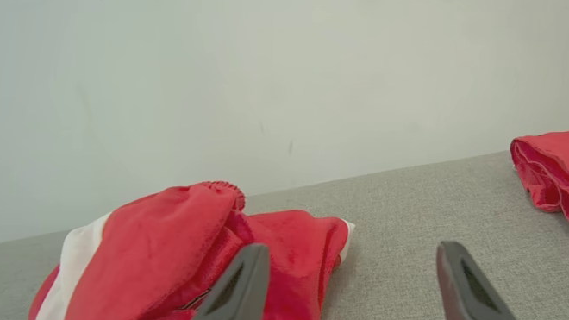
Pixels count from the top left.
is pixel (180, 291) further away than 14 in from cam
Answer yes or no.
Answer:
no
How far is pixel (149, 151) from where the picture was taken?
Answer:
68.4 cm
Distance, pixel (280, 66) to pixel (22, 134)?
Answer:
40.7 cm
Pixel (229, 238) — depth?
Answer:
24.1 cm
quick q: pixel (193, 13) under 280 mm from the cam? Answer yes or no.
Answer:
no
